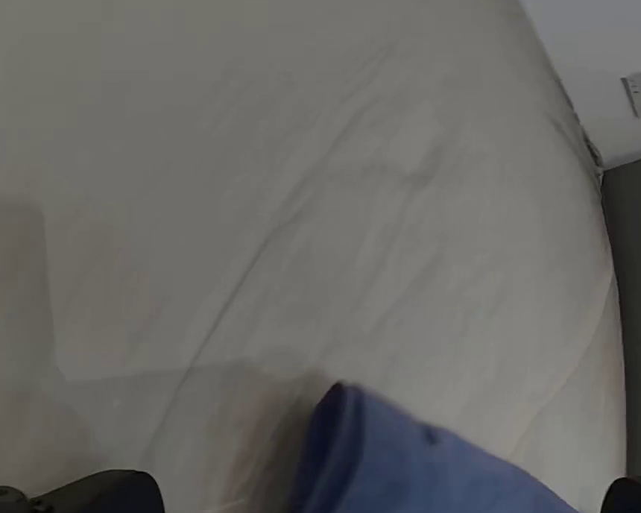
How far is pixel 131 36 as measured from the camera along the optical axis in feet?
0.455

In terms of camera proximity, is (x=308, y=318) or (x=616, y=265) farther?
(x=616, y=265)

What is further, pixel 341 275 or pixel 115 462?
pixel 341 275

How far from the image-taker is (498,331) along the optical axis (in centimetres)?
32.4

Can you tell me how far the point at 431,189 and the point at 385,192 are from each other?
0.193 ft

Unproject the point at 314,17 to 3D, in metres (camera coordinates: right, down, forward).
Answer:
(-0.008, -0.139, 0.224)

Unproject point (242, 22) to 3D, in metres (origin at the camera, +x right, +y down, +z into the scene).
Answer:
(-0.040, -0.110, 0.182)

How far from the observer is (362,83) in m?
0.244

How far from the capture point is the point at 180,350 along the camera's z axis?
13.5 cm

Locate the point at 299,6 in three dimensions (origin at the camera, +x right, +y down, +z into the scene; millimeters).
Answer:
(-16, -141, 215)

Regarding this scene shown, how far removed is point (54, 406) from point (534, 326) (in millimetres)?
421

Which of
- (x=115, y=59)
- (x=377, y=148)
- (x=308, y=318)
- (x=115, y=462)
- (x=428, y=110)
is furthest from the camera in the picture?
(x=428, y=110)

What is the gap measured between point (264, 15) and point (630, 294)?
1.250 metres

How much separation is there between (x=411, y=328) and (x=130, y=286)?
0.517ft

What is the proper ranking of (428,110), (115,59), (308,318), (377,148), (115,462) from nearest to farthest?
1. (115,462)
2. (115,59)
3. (308,318)
4. (377,148)
5. (428,110)

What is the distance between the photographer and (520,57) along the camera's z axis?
682mm

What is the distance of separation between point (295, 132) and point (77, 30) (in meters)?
0.106

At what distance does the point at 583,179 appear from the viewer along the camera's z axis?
924 mm

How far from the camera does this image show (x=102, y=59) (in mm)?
130

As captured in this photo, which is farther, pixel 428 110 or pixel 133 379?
pixel 428 110

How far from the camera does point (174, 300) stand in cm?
13.8

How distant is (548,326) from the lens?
0.439 meters

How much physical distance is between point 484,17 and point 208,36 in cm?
55.1
